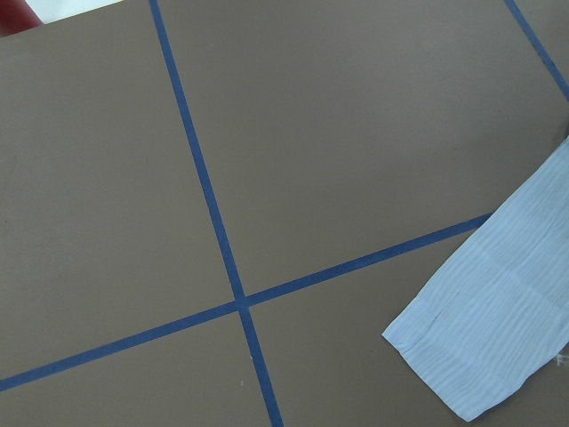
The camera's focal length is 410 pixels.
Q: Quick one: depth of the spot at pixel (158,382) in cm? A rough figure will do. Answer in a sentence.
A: The camera is separated from the spot at pixel (158,382) by 38 cm.
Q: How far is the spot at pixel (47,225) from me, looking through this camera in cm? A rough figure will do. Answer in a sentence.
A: From where the picture was taken, the spot at pixel (47,225) is about 43 cm away.
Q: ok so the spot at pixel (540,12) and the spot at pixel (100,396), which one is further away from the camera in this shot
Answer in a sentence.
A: Comparing the spot at pixel (100,396) and the spot at pixel (540,12), the more distant object is the spot at pixel (540,12).
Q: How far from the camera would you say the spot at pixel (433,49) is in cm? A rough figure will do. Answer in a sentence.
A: By my estimate, the spot at pixel (433,49) is 47 cm from the camera.
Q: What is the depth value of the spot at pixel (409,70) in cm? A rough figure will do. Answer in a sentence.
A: The photo places the spot at pixel (409,70) at a depth of 46 cm.
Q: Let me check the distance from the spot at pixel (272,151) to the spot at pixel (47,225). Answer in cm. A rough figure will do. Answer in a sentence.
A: The distance separating the spot at pixel (272,151) and the spot at pixel (47,225) is roughly 25 cm.
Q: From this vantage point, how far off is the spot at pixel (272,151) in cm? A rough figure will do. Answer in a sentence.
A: The spot at pixel (272,151) is at a depth of 44 cm.
